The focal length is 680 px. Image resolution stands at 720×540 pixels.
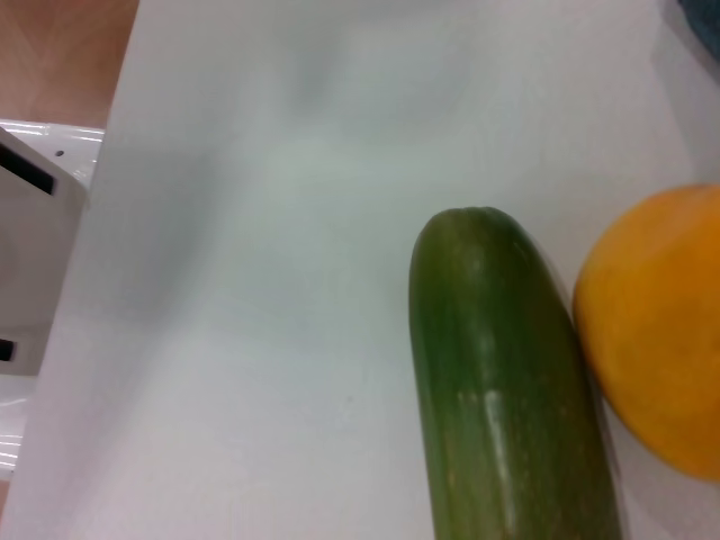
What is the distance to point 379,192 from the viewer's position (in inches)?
9.27

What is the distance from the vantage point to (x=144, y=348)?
0.765ft

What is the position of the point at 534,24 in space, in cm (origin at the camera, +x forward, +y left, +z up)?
(24.0, -5.8, 8.7)

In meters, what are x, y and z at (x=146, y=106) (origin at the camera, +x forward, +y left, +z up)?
(0.254, 0.082, 0.062)

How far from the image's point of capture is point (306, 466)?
218mm

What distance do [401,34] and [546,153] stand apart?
0.068 m

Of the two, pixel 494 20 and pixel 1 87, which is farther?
pixel 1 87

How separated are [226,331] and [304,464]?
0.051m

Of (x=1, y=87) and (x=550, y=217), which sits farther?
(x=1, y=87)

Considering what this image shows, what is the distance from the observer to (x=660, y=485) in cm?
20.2

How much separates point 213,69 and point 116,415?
0.128 meters

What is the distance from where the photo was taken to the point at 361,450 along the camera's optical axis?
0.217m

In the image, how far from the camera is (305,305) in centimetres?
23.0

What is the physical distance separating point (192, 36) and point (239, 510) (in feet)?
0.558

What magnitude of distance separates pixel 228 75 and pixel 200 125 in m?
0.021

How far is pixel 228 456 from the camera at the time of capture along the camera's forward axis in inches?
8.70

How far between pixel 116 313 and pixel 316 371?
7.4cm

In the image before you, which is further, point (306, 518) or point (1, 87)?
point (1, 87)

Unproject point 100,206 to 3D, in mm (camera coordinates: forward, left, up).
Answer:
(247, 96, 24)

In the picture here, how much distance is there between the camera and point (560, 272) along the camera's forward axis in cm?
22.2

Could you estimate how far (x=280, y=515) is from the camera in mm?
215
